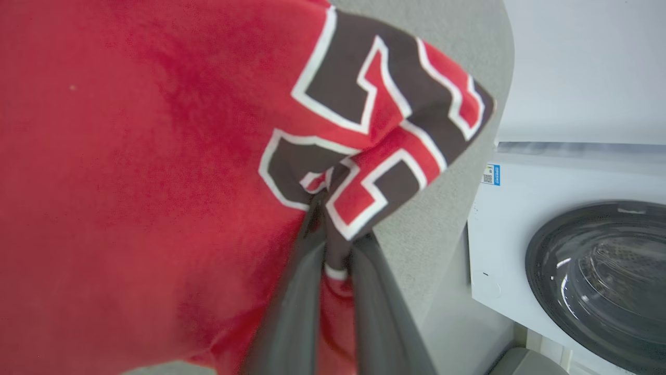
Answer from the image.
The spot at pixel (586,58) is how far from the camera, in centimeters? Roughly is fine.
48 centimeters
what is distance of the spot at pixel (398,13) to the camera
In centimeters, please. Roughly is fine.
18 centimeters
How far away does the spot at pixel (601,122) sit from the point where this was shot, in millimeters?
600 millimeters
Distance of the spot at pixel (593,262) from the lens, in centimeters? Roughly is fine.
67 centimeters
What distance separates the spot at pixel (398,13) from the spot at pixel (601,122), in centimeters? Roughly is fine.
75 centimeters
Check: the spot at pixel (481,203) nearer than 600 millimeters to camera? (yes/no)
No
